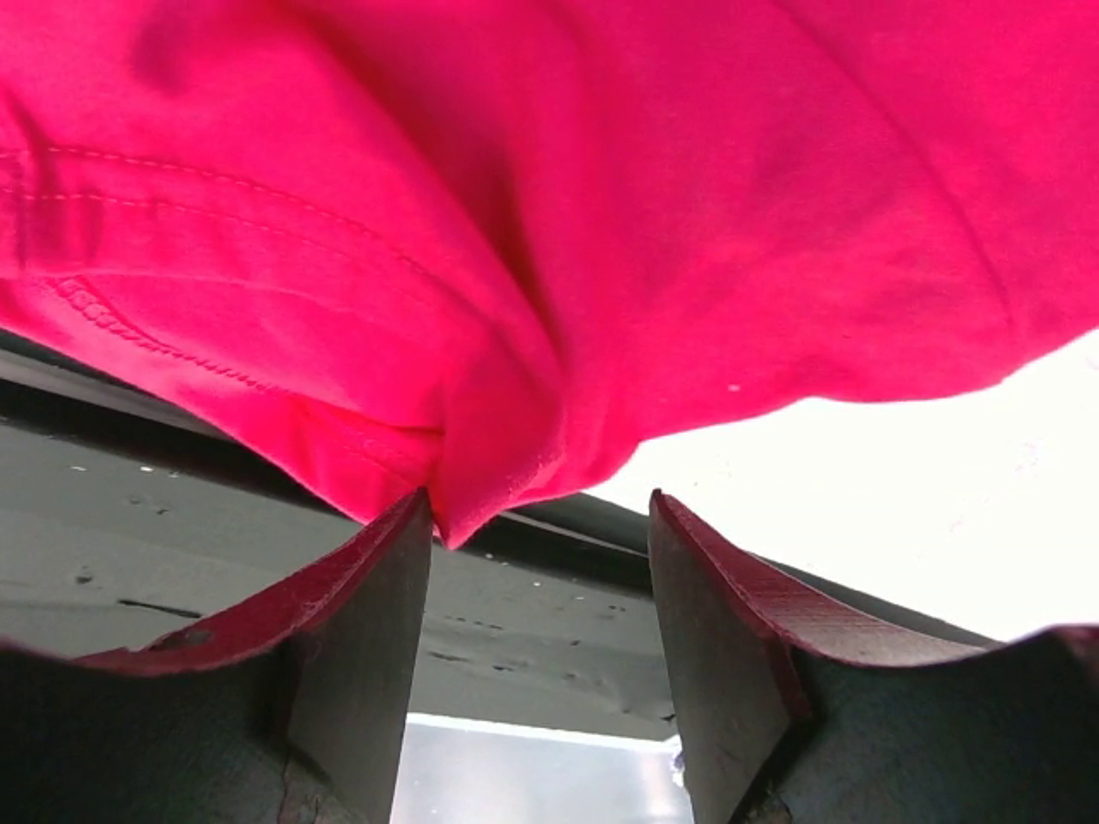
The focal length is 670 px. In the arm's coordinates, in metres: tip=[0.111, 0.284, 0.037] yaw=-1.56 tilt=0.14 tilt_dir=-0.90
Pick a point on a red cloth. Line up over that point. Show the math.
Red cloth: at (467, 248)
Spot straight below the gripper: (534, 486)
Error right in the picture ≈ -0.010 m
Error up in the picture ≈ 0.053 m
Picture right, in the arm's axes = (cos(yaw), sin(yaw)) = (cos(-1.56), sin(-1.56)) = (0.011, -1.000)
Picture up, in the arm's axes = (-sin(yaw), cos(yaw)) = (1.000, 0.011)
Move = error right × picture right + error up × picture up = -0.010 × (0.011, -1.000) + 0.053 × (1.000, 0.011) = (0.053, 0.011) m
New position = tip + move = (0.111, 0.284) + (0.053, 0.011) = (0.164, 0.295) m
Length of the move = √(0.053² + 0.011²) = 0.054 m
Lined up before moving (within 0.02 m)? 0.054 ≥ 0.02, so no
